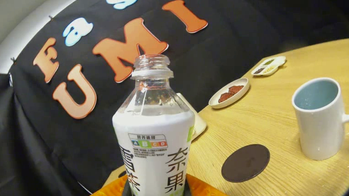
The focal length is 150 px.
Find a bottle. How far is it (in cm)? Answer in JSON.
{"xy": [153, 147], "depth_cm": 8.5}
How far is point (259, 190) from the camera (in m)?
0.14
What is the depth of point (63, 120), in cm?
76.6
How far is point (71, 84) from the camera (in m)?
0.74
